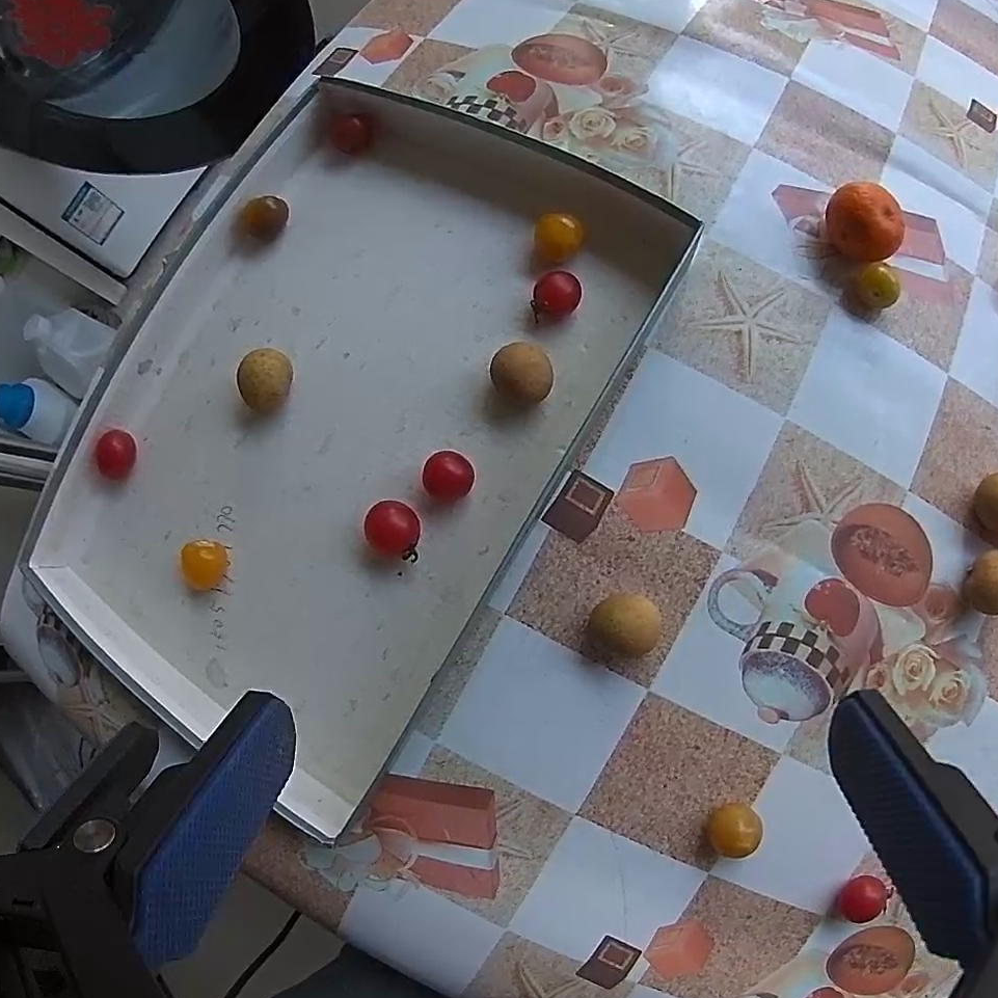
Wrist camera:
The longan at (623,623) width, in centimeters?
2.8 cm.
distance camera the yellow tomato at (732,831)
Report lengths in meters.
0.229 m.
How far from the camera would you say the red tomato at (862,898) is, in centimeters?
22.2 cm.
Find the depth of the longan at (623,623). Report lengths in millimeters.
235 mm.
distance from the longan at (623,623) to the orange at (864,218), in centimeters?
20.4 cm.
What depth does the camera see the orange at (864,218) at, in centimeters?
23.8 cm.
